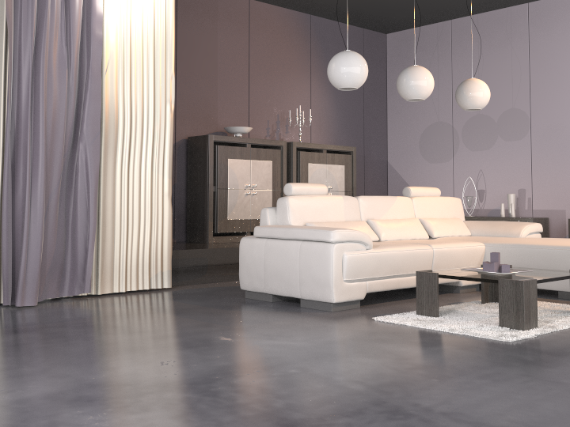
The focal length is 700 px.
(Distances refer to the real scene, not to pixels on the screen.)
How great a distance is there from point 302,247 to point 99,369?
205cm

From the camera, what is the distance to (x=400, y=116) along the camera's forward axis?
9.34 meters

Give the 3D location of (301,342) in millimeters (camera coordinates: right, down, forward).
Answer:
(78, 646, 3593)

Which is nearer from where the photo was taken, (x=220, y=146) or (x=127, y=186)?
(x=127, y=186)

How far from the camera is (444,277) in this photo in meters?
4.34

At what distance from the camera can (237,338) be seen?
12.1ft

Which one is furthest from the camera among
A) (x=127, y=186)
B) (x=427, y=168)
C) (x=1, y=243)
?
(x=427, y=168)

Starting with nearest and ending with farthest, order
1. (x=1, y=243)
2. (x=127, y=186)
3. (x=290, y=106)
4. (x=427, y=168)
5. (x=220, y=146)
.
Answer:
(x=1, y=243) → (x=127, y=186) → (x=220, y=146) → (x=290, y=106) → (x=427, y=168)

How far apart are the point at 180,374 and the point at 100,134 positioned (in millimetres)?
2786

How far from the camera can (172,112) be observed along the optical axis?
566cm

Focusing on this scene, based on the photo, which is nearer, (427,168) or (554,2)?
(554,2)

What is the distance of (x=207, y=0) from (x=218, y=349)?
4.93m

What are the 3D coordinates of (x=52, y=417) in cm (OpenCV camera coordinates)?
(-76, 66, 230)

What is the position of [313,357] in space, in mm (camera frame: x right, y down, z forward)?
(125, 652, 3271)

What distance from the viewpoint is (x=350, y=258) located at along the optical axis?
183 inches

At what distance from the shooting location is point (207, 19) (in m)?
7.33

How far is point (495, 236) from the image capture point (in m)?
6.41

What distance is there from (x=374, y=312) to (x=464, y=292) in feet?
4.47

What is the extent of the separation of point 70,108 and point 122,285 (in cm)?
140

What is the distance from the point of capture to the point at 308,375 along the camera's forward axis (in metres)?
2.93

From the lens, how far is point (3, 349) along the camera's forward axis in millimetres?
3319

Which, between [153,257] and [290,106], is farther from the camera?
[290,106]

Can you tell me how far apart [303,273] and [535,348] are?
5.33 feet
